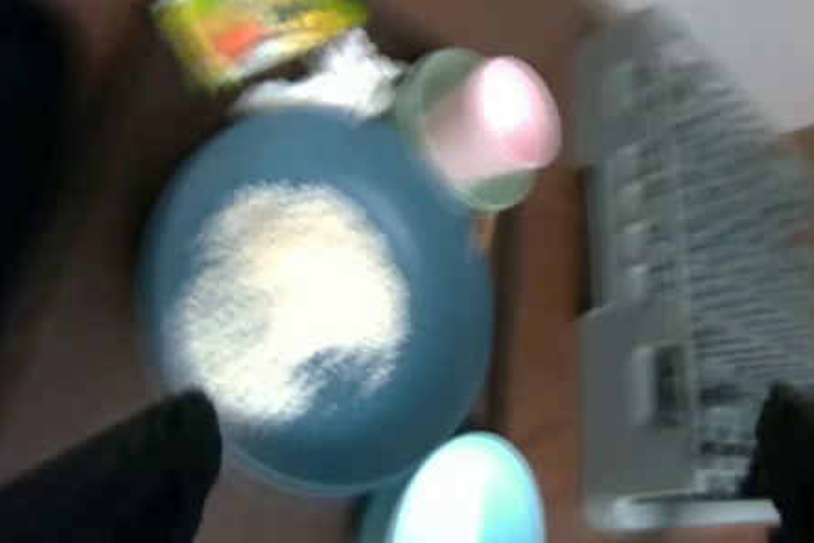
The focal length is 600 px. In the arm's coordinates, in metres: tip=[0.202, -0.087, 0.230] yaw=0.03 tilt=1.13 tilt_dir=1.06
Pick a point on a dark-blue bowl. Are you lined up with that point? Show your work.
Dark-blue bowl: at (347, 448)
Going straight down, the gripper lands at: (56, 455)
Error right in the image ~ 0.132 m
Error up in the image ~ 0.009 m
Image right, in the arm's axes = (cos(yaw), sin(yaw)) = (cos(0.03), sin(0.03)) = (1.000, 0.030)
Image up, in the arm's axes = (-sin(yaw), cos(yaw)) = (-0.030, 1.000)
Move = error right * image right + error up * image up = 0.132 * (1.000, 0.030) + 0.009 * (-0.030, 1.000) = (0.132, 0.013) m
Target = tip + move = (0.202, -0.087) + (0.132, 0.013) = (0.334, -0.074) m
Distance to move = sqrt(0.132**2 + 0.013**2) = 0.133 m
Lined up (within 0.02 m)? 0.133 >= 0.02, so no
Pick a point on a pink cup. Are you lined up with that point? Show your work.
Pink cup: at (490, 126)
Going straight down, the gripper lands at: (56, 455)
Error right in the image ~ 0.162 m
Error up in the image ~ 0.196 m
Image right, in the arm's axes = (cos(yaw), sin(yaw)) = (cos(0.03), sin(0.03)) = (1.000, 0.030)
Image up, in the arm's axes = (-sin(yaw), cos(yaw)) = (-0.030, 1.000)
Move = error right * image right + error up * image up = 0.162 * (1.000, 0.030) + 0.196 * (-0.030, 1.000) = (0.156, 0.201) m
Target = tip + move = (0.202, -0.087) + (0.156, 0.201) = (0.358, 0.114) m
Distance to move = sqrt(0.156**2 + 0.201**2) = 0.254 m
Lined up (within 0.02 m)? 0.254 >= 0.02, so no
